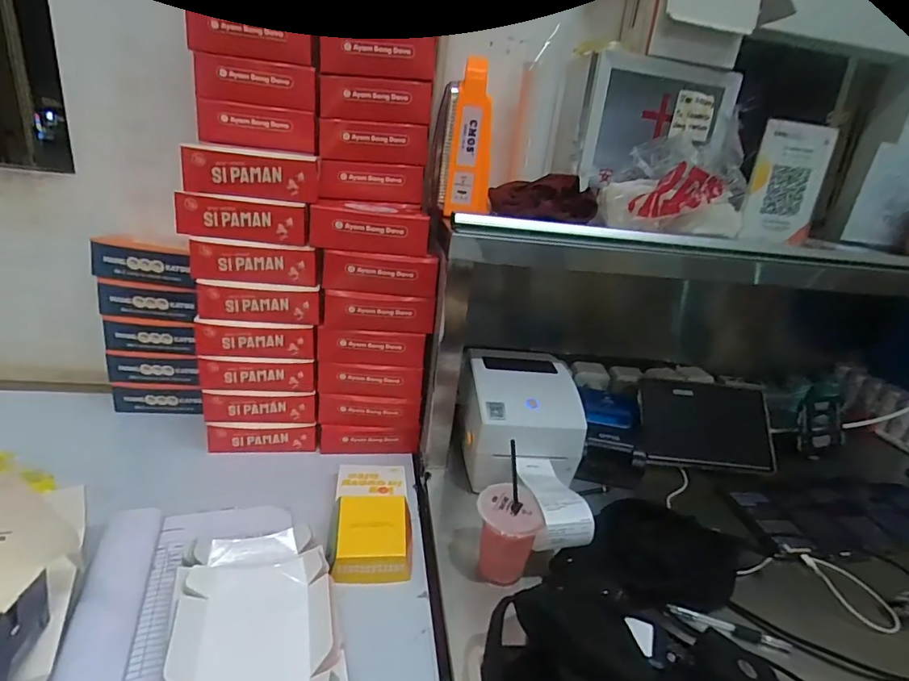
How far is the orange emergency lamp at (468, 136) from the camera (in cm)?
76.7
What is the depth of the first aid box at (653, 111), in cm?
91.9
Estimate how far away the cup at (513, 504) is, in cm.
64.9
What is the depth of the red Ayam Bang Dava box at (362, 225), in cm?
79.0
